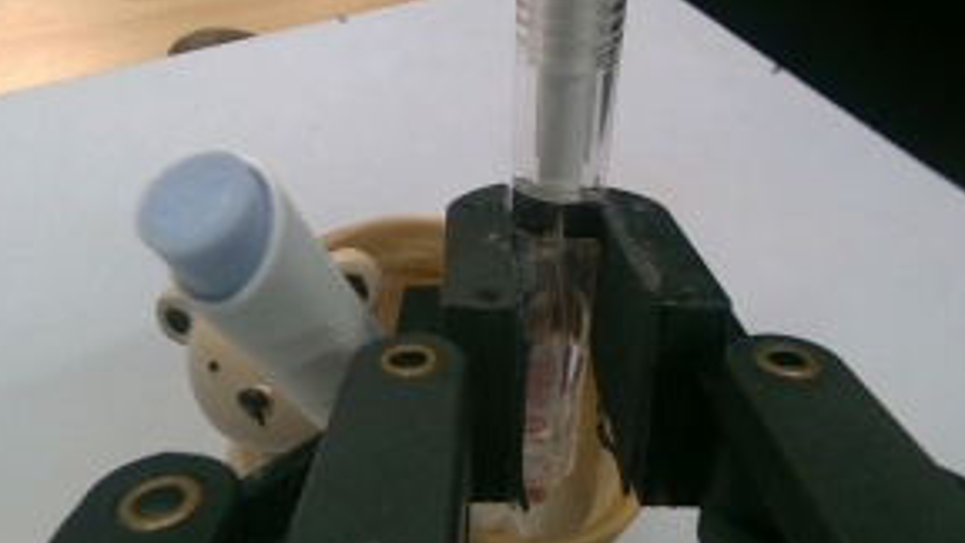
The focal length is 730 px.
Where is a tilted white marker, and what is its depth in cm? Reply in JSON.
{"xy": [249, 279], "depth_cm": 6.0}
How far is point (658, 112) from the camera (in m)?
0.343
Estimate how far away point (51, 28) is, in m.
0.325
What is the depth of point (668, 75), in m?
0.367
